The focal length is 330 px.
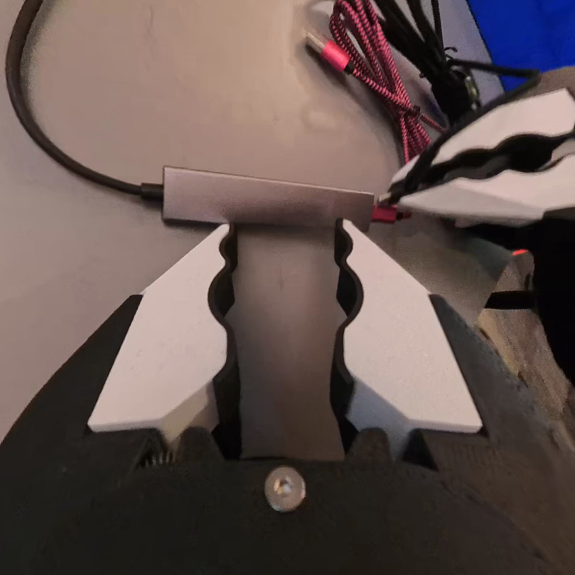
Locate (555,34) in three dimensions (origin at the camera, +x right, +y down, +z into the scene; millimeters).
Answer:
(247, -234, 284)

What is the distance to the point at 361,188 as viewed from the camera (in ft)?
0.67

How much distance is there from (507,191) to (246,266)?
0.424ft

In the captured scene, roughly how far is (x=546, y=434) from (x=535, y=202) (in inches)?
5.23

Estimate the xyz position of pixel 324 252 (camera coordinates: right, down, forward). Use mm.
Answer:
(21, -21, 183)

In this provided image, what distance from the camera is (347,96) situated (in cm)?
20.5

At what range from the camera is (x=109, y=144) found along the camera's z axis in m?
0.13

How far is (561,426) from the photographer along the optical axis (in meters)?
1.85

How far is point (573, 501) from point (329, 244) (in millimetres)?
145

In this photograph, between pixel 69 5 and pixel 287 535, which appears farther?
pixel 69 5

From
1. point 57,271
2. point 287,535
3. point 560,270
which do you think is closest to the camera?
point 287,535

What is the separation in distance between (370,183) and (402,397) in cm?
17.1

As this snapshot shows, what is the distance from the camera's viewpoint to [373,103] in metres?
0.22

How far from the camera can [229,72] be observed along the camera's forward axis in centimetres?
15.9

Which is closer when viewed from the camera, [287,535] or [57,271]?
[287,535]

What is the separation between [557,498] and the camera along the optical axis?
55 mm

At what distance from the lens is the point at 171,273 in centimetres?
10.0

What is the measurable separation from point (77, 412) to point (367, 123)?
0.726 ft

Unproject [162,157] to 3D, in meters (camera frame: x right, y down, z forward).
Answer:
(-0.054, -0.057, 0.138)

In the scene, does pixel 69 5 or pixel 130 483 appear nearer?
pixel 130 483

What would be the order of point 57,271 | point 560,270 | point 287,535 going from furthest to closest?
point 560,270 → point 57,271 → point 287,535

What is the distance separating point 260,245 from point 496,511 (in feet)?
0.42

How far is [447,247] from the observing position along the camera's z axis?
0.819ft
